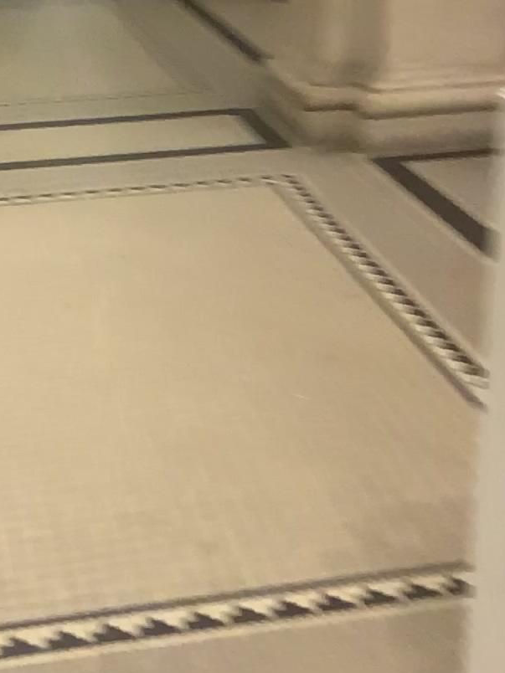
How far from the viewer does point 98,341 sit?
3.47 metres

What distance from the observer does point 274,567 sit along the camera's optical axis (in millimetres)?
2506

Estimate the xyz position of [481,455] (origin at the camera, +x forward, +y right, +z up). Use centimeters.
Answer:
(189, 32, -17)

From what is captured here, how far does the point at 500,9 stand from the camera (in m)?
5.00

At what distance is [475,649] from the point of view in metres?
2.03

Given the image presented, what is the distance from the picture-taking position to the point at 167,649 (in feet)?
7.40

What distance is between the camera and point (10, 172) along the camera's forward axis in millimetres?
4905

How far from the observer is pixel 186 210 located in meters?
4.49

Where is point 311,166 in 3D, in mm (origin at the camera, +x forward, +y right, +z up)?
(4952, 219, 629)

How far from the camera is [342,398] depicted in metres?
3.17

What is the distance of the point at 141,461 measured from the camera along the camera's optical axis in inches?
113
